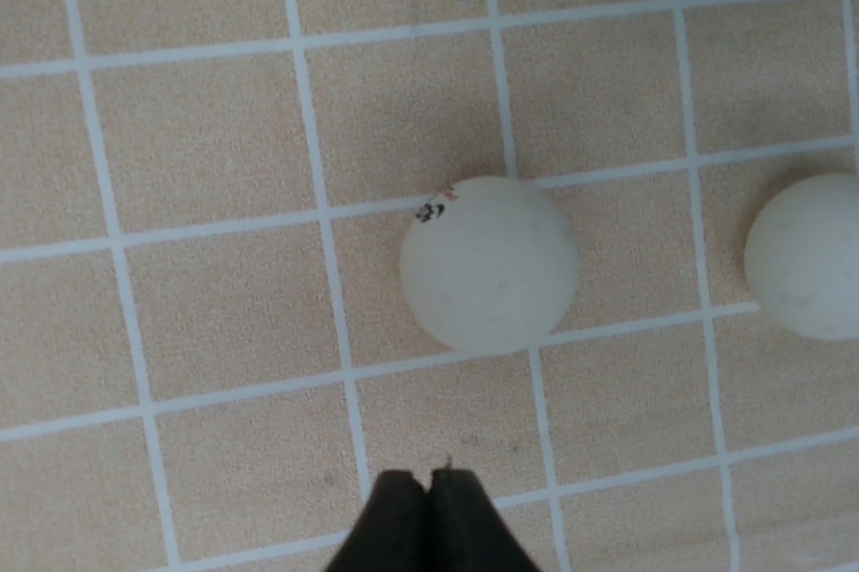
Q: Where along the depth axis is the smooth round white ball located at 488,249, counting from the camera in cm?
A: 17.6 cm.
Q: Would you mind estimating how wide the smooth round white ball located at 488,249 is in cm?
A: 3.8 cm.
